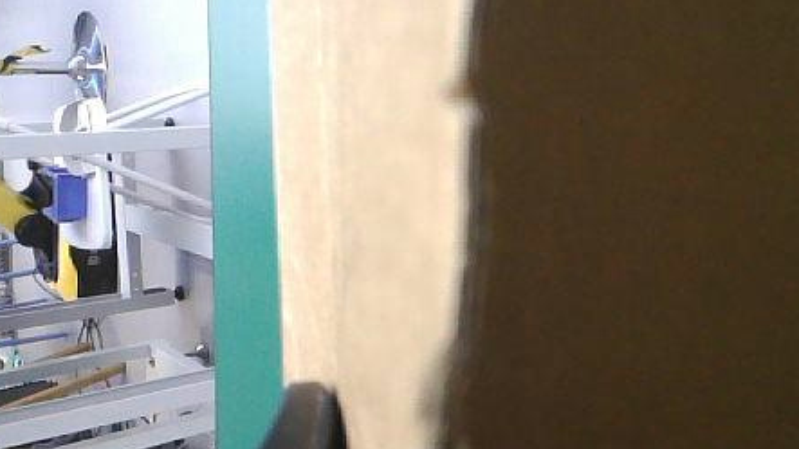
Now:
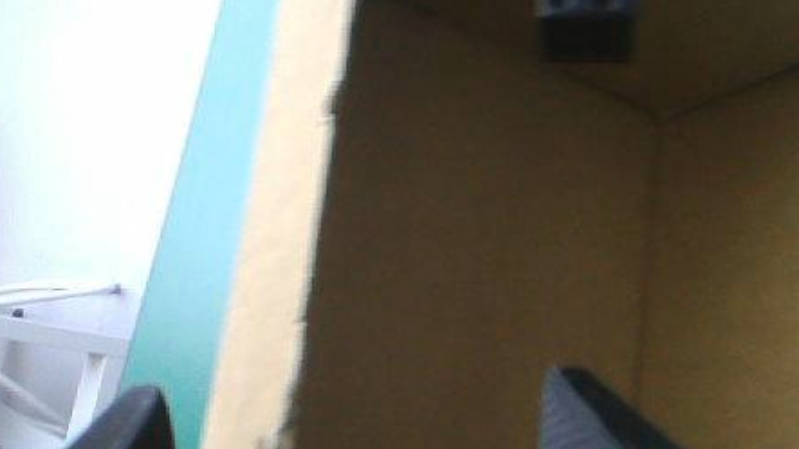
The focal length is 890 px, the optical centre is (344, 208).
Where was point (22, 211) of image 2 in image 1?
[145, 24]
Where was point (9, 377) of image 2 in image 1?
[175, 186]
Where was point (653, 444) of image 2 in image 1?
on the gripper
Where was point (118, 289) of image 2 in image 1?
hidden
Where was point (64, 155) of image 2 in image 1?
out of view
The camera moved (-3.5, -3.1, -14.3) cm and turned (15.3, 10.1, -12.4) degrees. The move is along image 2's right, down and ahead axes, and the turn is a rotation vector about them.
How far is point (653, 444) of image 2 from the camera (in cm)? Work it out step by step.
Same point in image 1: it moves with the camera, so can't triangulate
Estimated depth ≈ 9.5 cm
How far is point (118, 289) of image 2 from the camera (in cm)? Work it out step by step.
Same point in image 1: hidden, so can't triangulate
Estimated depth ≈ 285.6 cm
